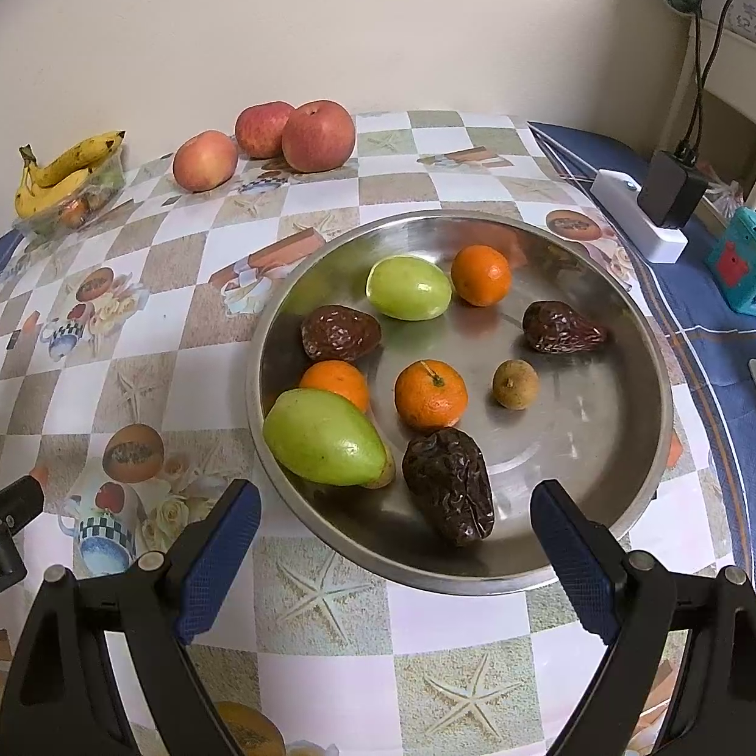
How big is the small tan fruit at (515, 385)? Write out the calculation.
Actual size: about 2.6 cm
Edges: (515, 360), (515, 409)
Size in pixels = 409 - 360 = 49 px
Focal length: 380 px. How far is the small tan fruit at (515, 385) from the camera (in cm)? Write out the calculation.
Distance = focal length * actual size / size in pixels = 380 * 2.6 / 49 = 20.2 cm
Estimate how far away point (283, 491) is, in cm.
14.9
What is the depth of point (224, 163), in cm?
31.0
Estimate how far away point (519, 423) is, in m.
0.198
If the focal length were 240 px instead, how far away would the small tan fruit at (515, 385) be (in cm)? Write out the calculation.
Distance = focal length * actual size / size in pixels = 240 * 2.6 / 49 = 12.7 cm
